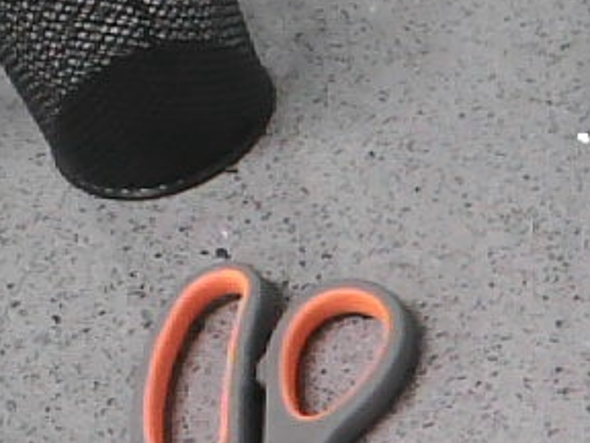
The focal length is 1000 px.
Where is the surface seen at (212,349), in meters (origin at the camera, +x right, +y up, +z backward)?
(-0.024, -0.038, -0.301)

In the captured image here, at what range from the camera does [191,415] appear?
28.8 centimetres

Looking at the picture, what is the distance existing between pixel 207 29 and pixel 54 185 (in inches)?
3.39

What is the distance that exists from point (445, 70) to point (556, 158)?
6.2 centimetres

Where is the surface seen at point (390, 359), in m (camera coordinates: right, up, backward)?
(0.025, -0.037, -0.267)

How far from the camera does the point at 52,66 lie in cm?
32.1

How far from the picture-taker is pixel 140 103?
0.331 metres

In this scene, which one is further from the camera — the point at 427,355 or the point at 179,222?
the point at 179,222

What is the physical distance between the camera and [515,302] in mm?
283

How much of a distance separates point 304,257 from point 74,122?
0.288 ft

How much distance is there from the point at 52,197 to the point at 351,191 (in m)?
0.109

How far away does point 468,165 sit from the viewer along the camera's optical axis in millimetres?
325

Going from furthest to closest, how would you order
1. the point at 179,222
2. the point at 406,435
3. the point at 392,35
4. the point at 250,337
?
the point at 392,35 > the point at 179,222 > the point at 250,337 > the point at 406,435

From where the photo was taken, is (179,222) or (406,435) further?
(179,222)

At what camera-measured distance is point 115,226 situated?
13.74 inches

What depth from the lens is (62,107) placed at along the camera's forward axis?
1.100ft

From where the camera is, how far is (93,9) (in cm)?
30.2

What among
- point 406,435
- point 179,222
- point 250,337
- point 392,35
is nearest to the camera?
point 406,435

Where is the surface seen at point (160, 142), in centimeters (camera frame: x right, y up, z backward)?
(-4.4, 2.6, -34.2)

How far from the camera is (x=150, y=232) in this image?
342 mm

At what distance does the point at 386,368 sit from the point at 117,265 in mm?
110

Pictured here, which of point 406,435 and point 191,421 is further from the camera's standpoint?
point 191,421

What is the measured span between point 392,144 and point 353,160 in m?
0.014
